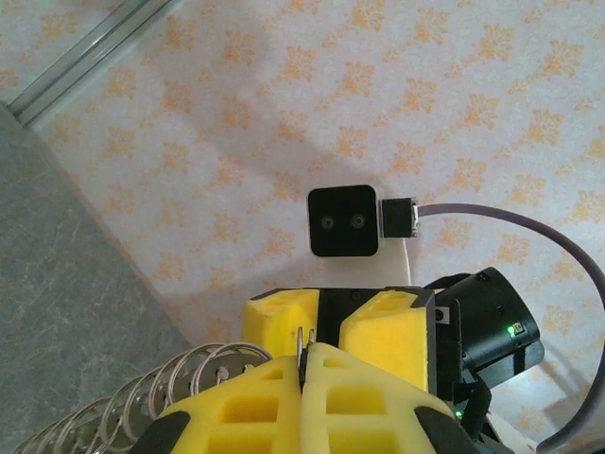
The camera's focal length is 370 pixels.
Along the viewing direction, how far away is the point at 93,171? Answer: around 0.627 m
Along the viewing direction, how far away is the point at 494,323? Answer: around 0.241 m
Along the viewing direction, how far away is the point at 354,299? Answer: around 0.202 m
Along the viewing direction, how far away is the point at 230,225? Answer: around 0.625 m
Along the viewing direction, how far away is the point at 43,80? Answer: around 0.570 m
